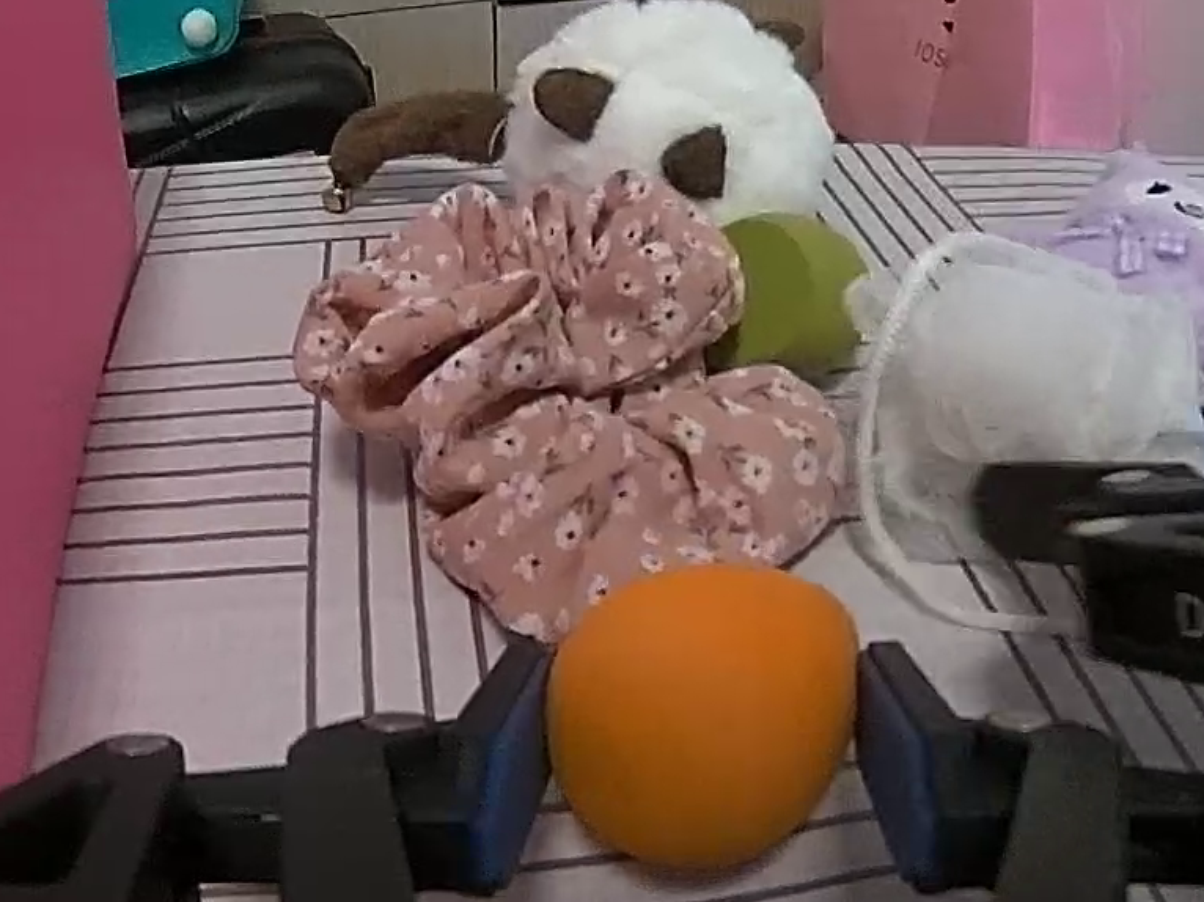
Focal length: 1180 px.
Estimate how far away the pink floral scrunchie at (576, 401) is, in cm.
23.1
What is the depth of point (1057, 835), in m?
0.083
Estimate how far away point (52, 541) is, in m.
0.201
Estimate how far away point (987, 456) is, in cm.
20.8
